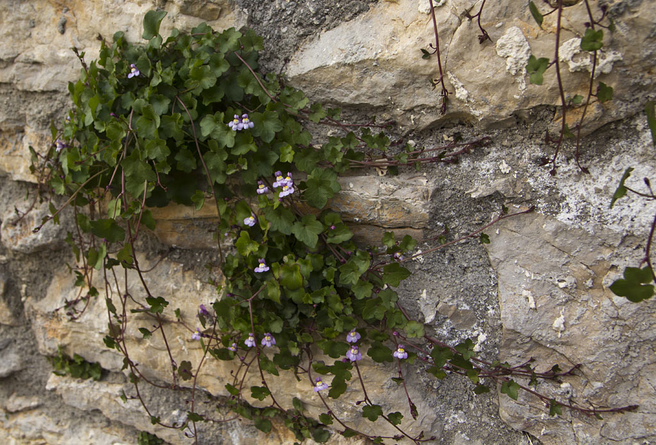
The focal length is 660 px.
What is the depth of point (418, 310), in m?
0.622
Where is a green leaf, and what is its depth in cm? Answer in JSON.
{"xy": [320, 187], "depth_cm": 58.9}
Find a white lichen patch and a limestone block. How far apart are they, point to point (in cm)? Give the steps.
White lichen patch: pixel (515, 53), depth ≈ 54.6 cm
Limestone block: pixel (352, 202), depth ≈ 61.7 cm
Offset in the image plane ≈ 17.9 cm
Depth offset = 61.7 - 54.6 = 7.1 cm
Straight-line distance = √(offset in the image plane² + depth offset²) = √(17.9² + 7.1²) = 19.3 cm
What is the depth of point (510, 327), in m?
0.591
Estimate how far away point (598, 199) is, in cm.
55.0
